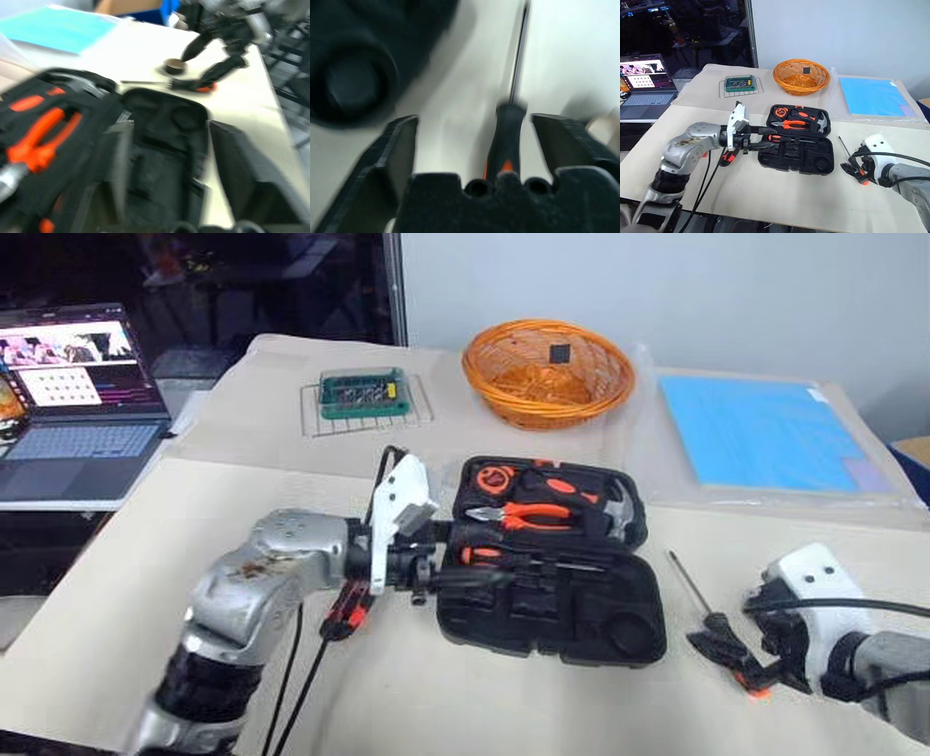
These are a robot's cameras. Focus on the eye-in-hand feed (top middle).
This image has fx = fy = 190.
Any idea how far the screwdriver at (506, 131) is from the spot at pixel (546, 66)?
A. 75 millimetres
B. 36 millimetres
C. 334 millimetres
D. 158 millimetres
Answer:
A. 75 millimetres
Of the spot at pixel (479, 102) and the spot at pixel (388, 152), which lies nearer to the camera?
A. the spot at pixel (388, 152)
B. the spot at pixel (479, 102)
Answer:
A. the spot at pixel (388, 152)
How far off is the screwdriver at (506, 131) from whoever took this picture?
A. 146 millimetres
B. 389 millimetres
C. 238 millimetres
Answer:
A. 146 millimetres
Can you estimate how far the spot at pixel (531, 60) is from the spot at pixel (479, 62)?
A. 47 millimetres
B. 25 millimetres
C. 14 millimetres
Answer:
A. 47 millimetres
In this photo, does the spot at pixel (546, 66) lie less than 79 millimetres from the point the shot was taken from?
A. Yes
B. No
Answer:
B. No
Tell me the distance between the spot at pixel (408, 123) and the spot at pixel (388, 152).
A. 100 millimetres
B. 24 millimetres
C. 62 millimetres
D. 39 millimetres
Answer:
B. 24 millimetres
